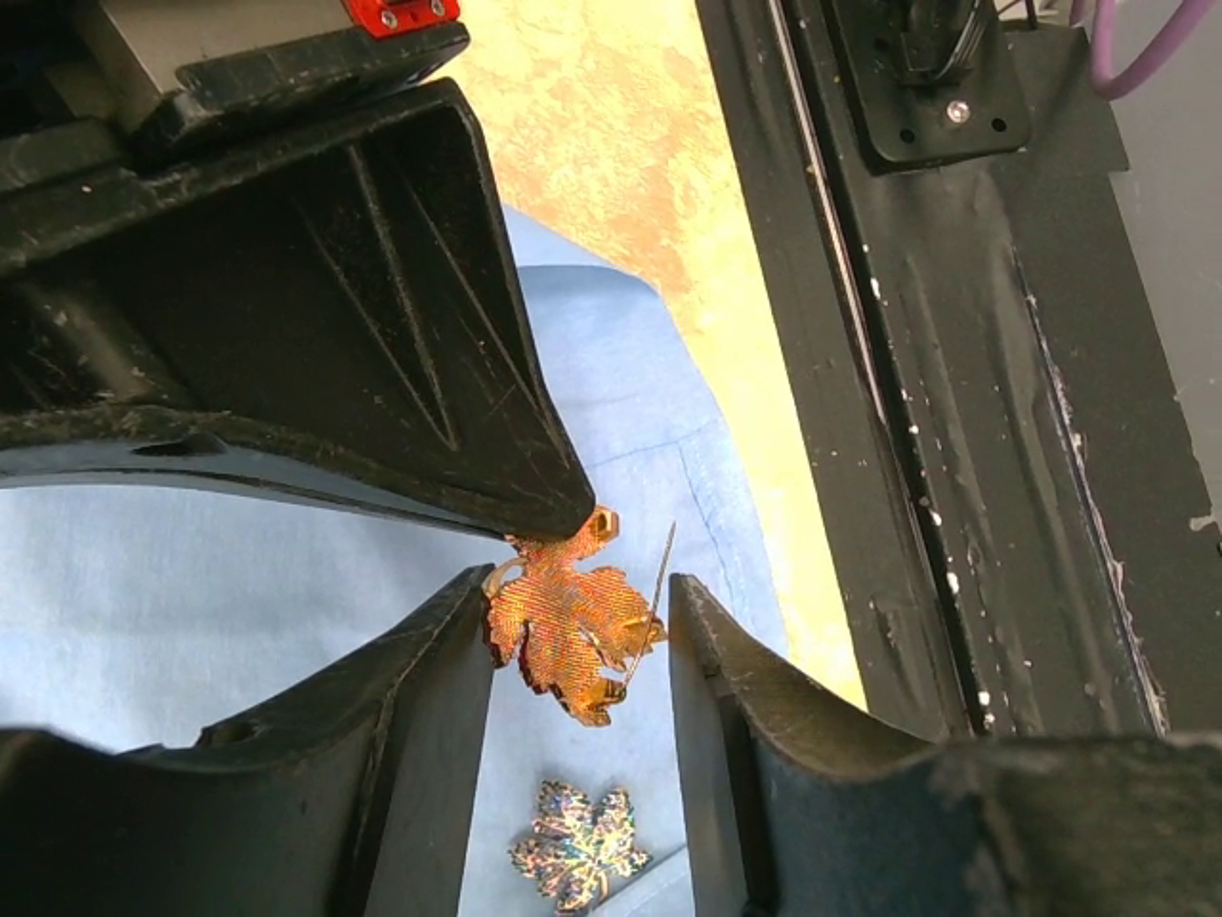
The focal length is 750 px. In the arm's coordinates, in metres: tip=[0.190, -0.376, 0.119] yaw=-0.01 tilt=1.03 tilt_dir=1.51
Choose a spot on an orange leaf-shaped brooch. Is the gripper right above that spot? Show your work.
Orange leaf-shaped brooch: pixel (569, 625)
Going straight down, the gripper lands at: (582, 587)
Error right in the picture ~ -0.003 m
Error up in the picture ~ -0.008 m
Picture right, in the arm's axes = (cos(yaw), sin(yaw)) = (cos(-0.01), sin(-0.01)) = (1.000, -0.010)
Picture up, in the arm's axes = (-sin(yaw), cos(yaw)) = (0.010, 1.000)
Move = error right * picture right + error up * picture up = -0.003 * (1.000, -0.010) + (-0.008) * (0.010, 1.000) = (-0.003, -0.008) m
Goal = tip + move = (0.190, -0.376) + (-0.003, -0.008) = (0.187, -0.384) m
Length of the move = sqrt((-0.003)**2 + (-0.008)**2) = 0.009 m
Lined up (within 0.02 m)? 0.009 < 0.02, so yes
